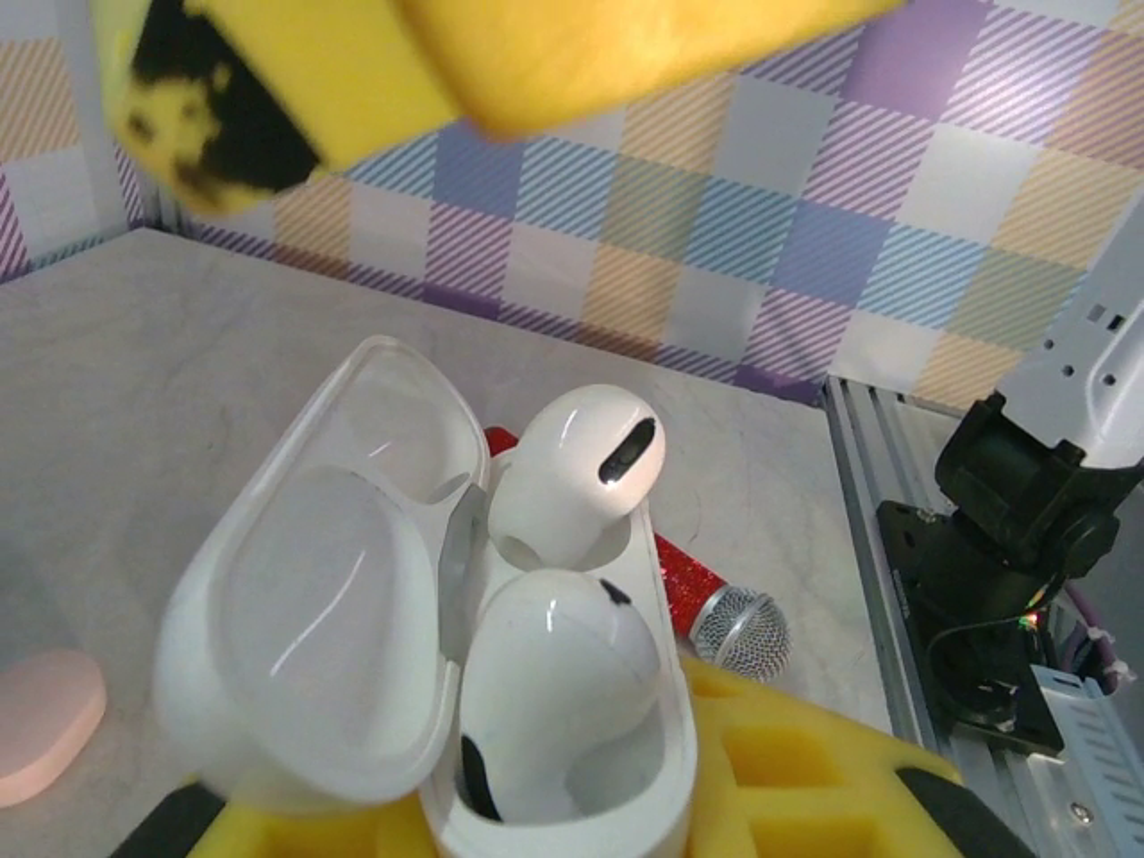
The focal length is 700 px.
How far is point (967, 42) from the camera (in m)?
0.562
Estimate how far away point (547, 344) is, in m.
0.667
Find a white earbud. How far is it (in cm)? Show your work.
Location: (562, 669)
Endpoints: (559, 571), (559, 821)
Span in the image = 821 - 571 = 250 px
Real span: about 1.8 cm
Distance from the camera = focal length * real span / span in the image = 700 * 1.8 / 250 = 5.0 cm
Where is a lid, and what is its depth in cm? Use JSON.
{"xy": [324, 674], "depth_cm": 4.4}
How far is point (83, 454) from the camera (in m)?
0.431
